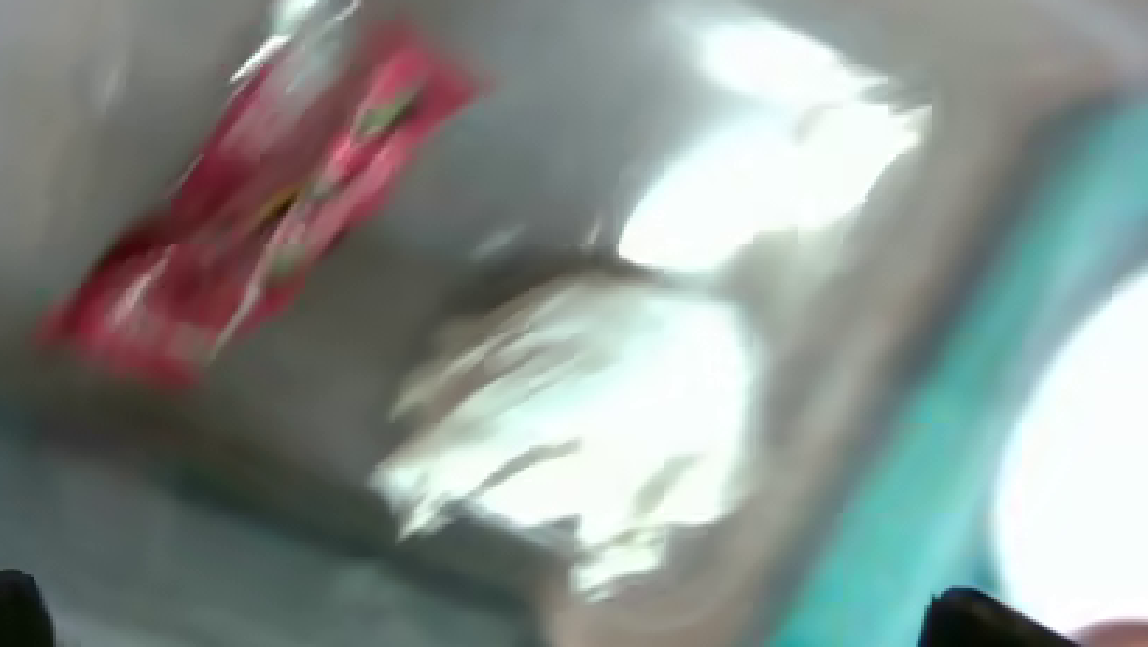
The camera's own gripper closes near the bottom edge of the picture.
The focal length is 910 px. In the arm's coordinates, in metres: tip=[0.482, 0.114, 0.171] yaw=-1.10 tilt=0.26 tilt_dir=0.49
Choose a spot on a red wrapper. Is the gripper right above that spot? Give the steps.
Red wrapper: at (306, 155)
Spot straight below the gripper: (488, 328)
Offset right in the picture ≈ -0.045 m
Offset up in the picture ≈ 0.044 m
Picture right, in the arm's axes = (cos(yaw), sin(yaw)) = (cos(-1.10), sin(-1.10)) = (0.454, -0.891)
Picture up, in the arm's axes = (-sin(yaw), cos(yaw)) = (0.891, 0.454)
Move = offset right × picture right + offset up × picture up = -0.045 × (0.454, -0.891) + 0.044 × (0.891, 0.454) = (0.019, 0.060) m
New position = tip + move = (0.482, 0.114) + (0.019, 0.060) = (0.501, 0.174) m
Distance to move = √(0.019² + 0.060²) = 0.063 m
Lined up (within 0.02 m)? 0.063 ≥ 0.02, so no
